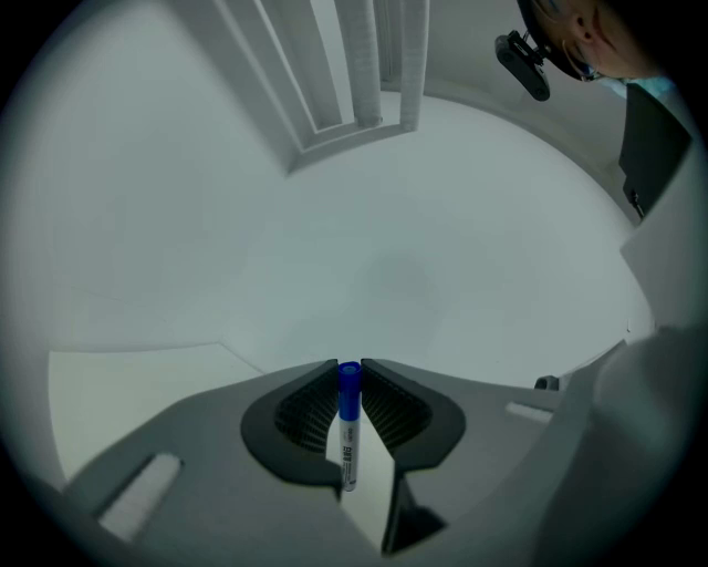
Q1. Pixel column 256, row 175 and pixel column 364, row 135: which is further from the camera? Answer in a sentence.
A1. Comparing how far pixel column 256, row 175 and pixel column 364, row 135 are from the camera, the farther is pixel column 364, row 135.

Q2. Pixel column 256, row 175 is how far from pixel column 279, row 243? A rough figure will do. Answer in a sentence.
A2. Taking depth into account, pixel column 279, row 243 and pixel column 256, row 175 are 29 centimetres apart.

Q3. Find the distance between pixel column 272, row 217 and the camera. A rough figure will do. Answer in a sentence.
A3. The distance between the camera and pixel column 272, row 217 comes out to 65 centimetres.

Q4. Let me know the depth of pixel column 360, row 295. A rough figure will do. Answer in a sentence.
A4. From the viewpoint of this photo, pixel column 360, row 295 is 54 centimetres away.

